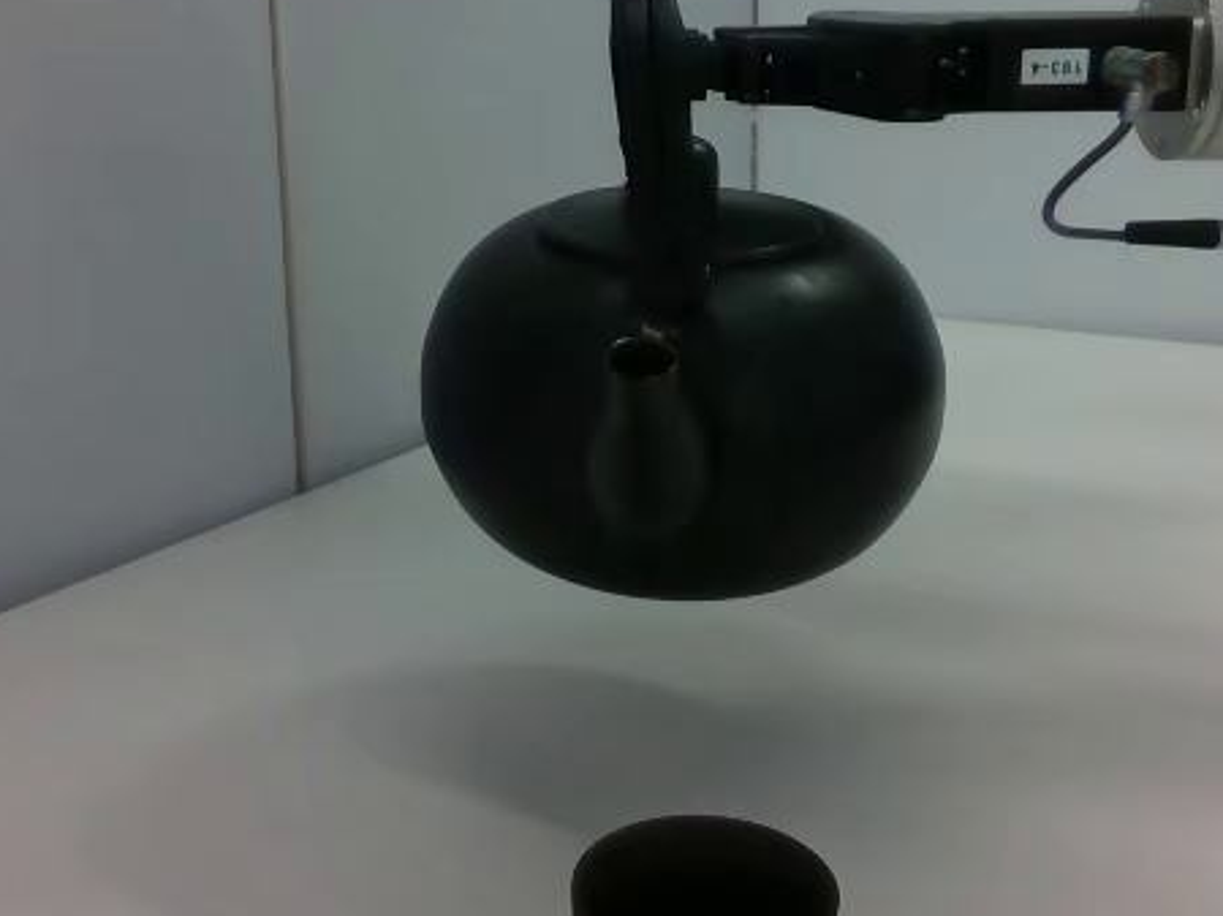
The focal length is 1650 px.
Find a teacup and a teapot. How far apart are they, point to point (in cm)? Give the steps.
Teacup: at (705, 903), depth ≈ 34.1 cm
Teapot: at (686, 403), depth ≈ 34.3 cm
Gap across the image ≈ 10.2 cm
Depth gap = 34.3 - 34.1 = 0.2 cm
Straight-line distance = √(gap across the image² + depth gap²) = √(10.2² + 0.2²) = 10.2 cm
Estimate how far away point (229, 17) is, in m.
0.602
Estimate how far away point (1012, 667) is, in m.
0.472
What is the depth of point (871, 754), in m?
0.425
